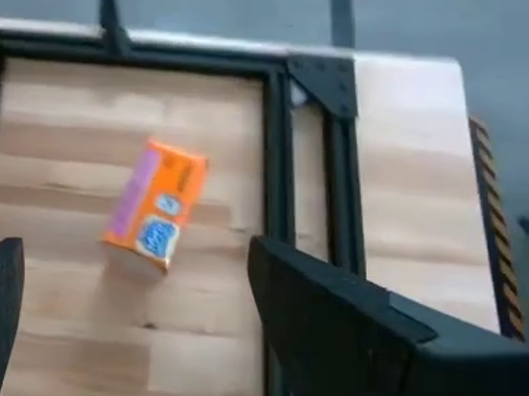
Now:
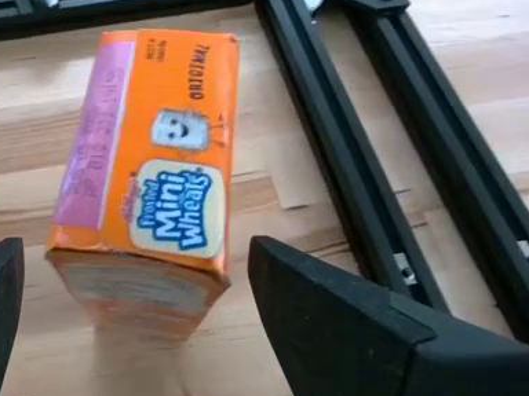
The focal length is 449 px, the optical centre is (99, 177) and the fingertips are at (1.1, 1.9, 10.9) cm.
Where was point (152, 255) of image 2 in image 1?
[142, 254]
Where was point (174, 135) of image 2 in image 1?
[164, 205]
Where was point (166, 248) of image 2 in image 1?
[148, 253]
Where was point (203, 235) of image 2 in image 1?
[164, 252]
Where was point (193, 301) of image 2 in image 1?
[156, 275]
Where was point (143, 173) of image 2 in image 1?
[147, 219]
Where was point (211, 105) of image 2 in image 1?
[185, 196]
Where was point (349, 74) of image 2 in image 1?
[307, 149]
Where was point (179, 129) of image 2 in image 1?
[168, 204]
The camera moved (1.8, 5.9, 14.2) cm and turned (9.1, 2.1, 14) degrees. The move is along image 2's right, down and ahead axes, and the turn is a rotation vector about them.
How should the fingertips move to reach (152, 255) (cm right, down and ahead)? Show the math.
Same point in image 1: (142, 254)
Lens distortion: small
Corrected for the turn = (142, 254) rotated by (-9.1, -2.1, -14) degrees = (154, 318)
Disparity in y = 318 - 255 = 63 px
Pixels from centre = 318 - 177 = 141 px
Depth = (focal length * move down - pixels from centre * move ahead) / disparity = (449 * 5.9 - 141 * 14.2) / 63 = (2649.1 - 2002.2) / 63 = 646.9 / 63 = 10.3 cm
Right of the camera = (x - centre x) * depth / focal length = (152 - 99) * 10.3 / 449 = 1.2 cm
Down from the camera = (y - centre y) * depth / focal length = (255 - 177) * 10.3 / 449 = 1.8 cm
Offset = (right, down, depth) - fingertips = (1.2, 1.8, 10.3) - (1.1, 1.9, 10.9) = (0.1, -0.1, -0.6) cm
If I closed now, would that point be between the fingertips? yes
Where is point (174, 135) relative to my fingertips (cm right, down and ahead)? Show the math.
Same point in image 1: (164, 205)
Lens distortion: small
Corrected for the turn = (164, 205) rotated by (-9.1, -2.1, -14) degrees = (162, 262)
Disparity in y = 262 - 135 = 127 px
Pixels from centre = 262 - 177 = 85 px
Depth = (focal length * move down - pixels from centre * move ahead) / disparity = (449 * 5.9 - 85 * 14.2) / 127 = (2649.1 - 1207) / 127 = 1442.1 / 127 = 11.4 cm
Right of the camera = (x - centre x) * depth / focal length = (174 - 99) * 11.4 / 449 = 1.9 cm
Down from the camera = (y - centre y) * depth / focal length = (135 - 177) * 11.4 / 449 = -1.1 cm
Offset = (right, down, depth) - fingertips = (1.9, -1.1, 11.4) - (1.1, 1.9, 10.9) = (0.8, -3.0, 0.5) cm
If I closed now, would that point be between the fingertips? no
